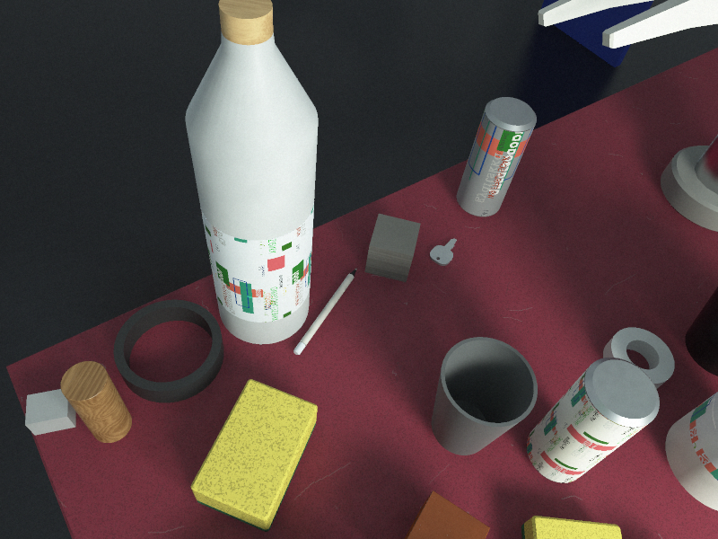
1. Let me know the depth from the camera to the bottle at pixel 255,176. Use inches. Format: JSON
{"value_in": 14.7}
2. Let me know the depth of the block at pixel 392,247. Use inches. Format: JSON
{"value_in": 22.7}
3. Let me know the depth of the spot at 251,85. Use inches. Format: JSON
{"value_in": 13.5}
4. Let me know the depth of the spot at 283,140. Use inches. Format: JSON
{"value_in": 14.4}
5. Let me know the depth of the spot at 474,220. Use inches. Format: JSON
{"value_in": 26.4}
